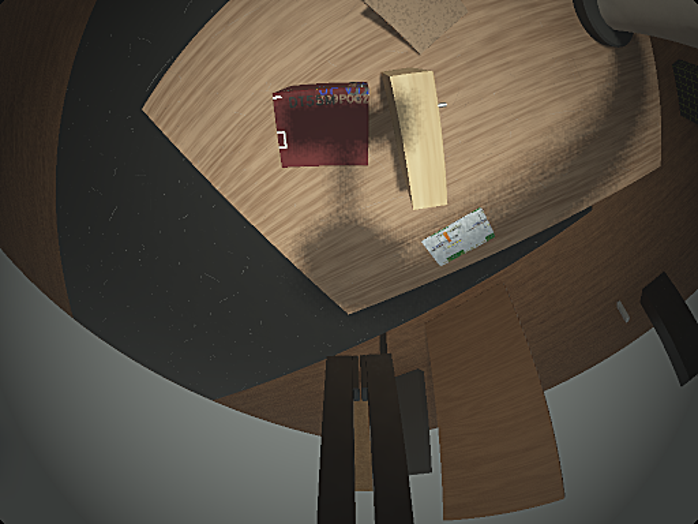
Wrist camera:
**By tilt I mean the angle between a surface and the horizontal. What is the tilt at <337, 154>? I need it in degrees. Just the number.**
0

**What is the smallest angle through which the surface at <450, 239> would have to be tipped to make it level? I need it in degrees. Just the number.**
0

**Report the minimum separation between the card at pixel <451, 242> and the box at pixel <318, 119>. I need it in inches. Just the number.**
5

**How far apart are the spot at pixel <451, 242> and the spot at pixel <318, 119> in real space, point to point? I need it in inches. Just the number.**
9

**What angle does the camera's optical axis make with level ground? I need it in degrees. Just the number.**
48

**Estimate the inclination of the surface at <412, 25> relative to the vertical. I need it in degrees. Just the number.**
64

